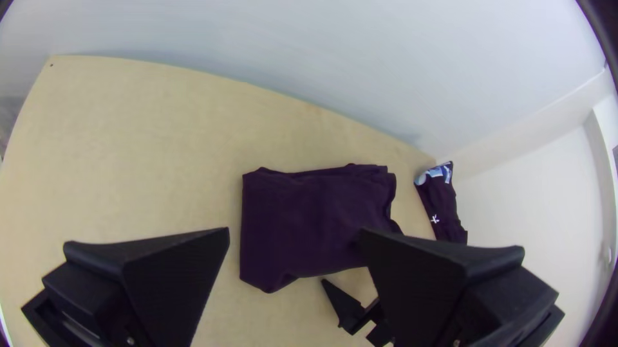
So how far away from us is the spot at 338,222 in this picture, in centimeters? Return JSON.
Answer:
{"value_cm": 28.3}
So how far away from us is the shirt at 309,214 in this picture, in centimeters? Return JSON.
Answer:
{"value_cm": 28.4}
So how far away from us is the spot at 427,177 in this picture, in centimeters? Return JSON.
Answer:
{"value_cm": 54.4}
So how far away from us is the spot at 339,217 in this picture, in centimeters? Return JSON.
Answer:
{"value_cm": 28.7}
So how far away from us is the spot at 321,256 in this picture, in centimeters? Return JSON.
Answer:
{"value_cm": 26.5}
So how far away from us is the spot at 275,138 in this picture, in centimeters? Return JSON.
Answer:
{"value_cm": 38.2}
